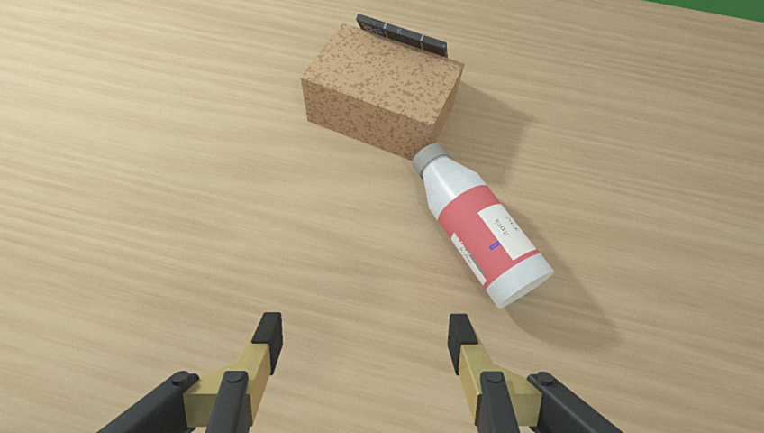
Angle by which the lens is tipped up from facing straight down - 29°
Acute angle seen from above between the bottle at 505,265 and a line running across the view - 61°
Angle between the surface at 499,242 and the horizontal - 15°
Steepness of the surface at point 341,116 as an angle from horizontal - 90°
